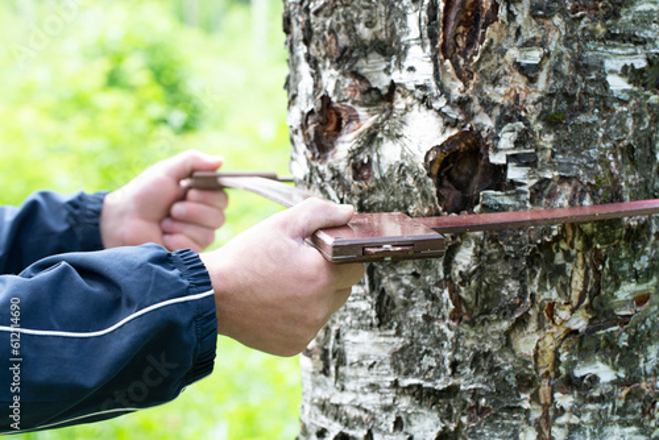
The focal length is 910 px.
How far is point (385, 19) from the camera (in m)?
0.779
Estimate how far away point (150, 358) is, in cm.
67.2
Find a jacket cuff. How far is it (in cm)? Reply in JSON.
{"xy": [200, 315], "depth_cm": 67.6}
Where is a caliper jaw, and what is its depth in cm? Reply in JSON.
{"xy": [378, 239], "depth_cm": 64.0}
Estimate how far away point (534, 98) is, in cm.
74.0
